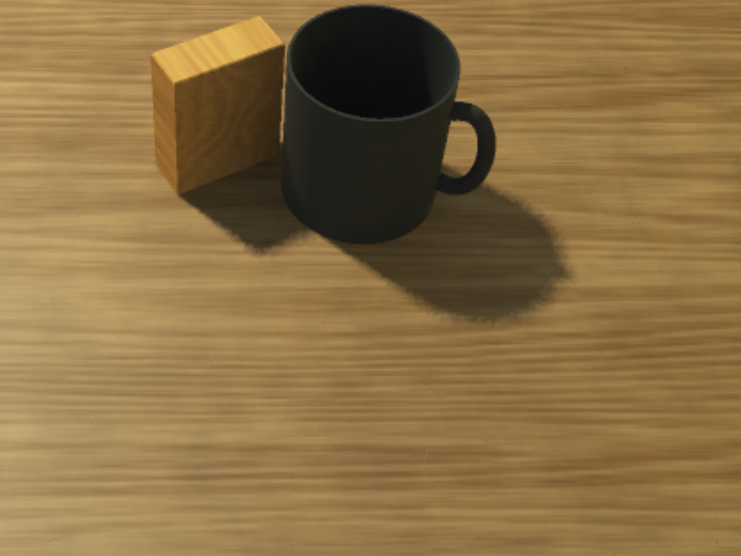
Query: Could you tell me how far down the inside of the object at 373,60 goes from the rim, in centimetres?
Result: 9.0
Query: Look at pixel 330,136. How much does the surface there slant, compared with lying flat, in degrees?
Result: 90
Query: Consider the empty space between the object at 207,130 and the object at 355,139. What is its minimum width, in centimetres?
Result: 0.6
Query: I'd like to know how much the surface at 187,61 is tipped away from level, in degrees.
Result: 0
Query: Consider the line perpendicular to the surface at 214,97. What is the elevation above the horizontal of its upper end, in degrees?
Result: 0
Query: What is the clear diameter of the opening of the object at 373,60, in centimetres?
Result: 8.8
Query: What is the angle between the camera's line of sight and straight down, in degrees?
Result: 40
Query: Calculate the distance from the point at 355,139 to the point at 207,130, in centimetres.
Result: 9.7
